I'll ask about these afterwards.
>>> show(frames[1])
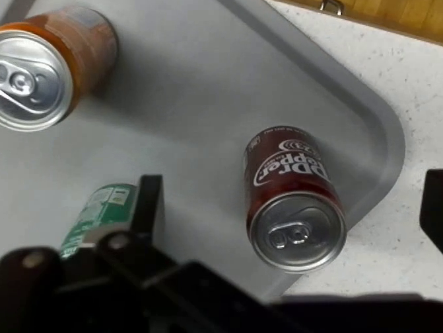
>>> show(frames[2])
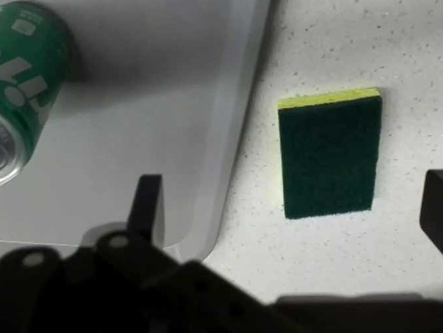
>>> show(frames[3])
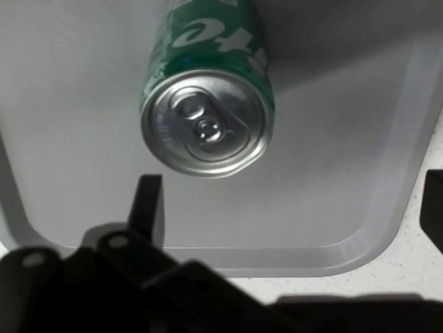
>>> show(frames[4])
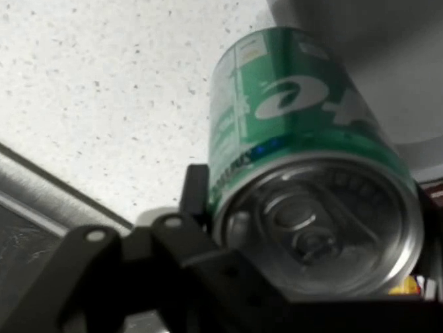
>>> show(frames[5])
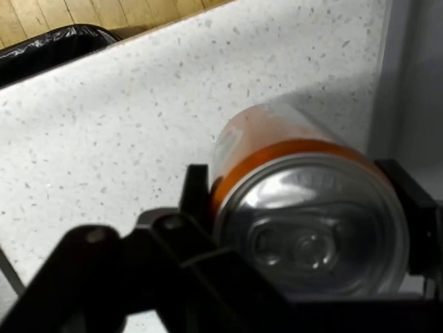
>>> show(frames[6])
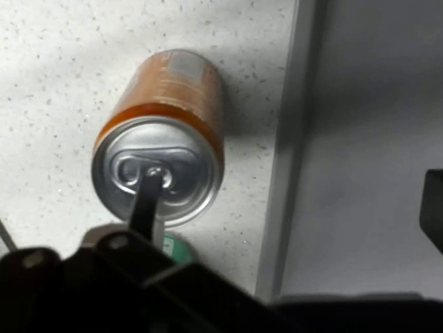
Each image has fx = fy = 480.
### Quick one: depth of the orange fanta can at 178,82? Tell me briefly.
About 8.6 in.

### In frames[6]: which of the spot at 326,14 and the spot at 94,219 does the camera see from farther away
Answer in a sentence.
The spot at 94,219 is deeper.

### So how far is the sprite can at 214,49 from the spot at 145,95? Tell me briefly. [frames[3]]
1.3 in

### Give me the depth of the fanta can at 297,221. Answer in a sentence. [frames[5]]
It's 5.5 in away.

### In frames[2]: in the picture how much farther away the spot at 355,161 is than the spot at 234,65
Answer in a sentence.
I'd say 2.2 in.

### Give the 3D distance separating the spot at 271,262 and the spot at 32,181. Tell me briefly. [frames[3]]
~7.9 in

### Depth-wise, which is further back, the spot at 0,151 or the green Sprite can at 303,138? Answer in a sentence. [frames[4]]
The spot at 0,151 sits farther back.

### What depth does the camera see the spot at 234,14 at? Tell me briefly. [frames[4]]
Approximately 9.5 in.

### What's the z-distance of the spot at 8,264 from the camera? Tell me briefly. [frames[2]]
4.1 in from the camera.

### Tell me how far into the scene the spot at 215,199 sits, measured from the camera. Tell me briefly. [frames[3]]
Around 14.6 in.

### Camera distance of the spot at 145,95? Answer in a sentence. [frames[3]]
It's about 7.6 in away.

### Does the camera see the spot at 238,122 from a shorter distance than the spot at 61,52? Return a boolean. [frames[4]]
True

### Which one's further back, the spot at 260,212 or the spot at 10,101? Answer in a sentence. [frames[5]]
The spot at 10,101 is deeper.

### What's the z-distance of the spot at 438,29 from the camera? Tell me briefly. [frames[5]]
9.7 in from the camera.

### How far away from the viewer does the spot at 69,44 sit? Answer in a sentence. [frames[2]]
That's 11.5 in.

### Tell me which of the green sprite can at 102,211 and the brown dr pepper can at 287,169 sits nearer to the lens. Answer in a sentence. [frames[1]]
The closer one is the brown dr pepper can.

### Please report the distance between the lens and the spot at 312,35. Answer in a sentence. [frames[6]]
The spot at 312,35 sits about 10.2 in away.

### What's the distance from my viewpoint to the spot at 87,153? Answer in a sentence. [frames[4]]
I'd say 11.6 in.

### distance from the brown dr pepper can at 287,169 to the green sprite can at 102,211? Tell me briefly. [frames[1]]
Estimated: 5.3 in.

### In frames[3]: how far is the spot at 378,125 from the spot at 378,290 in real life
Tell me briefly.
~7.5 in

